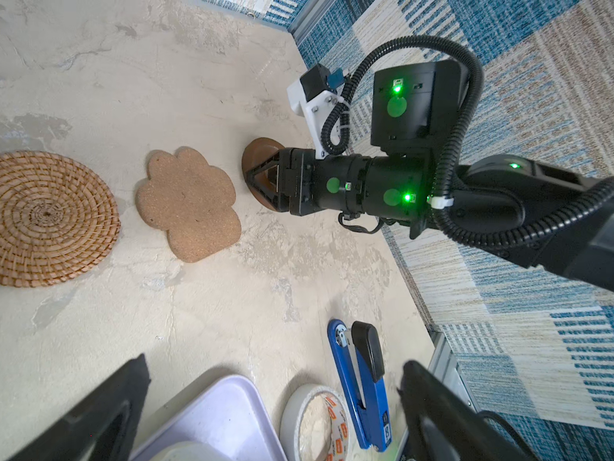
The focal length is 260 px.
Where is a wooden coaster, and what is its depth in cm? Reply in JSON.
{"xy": [29, 218], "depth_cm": 20.6}
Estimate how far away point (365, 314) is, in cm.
43.8
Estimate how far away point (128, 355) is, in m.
0.222
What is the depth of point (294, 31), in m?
0.613
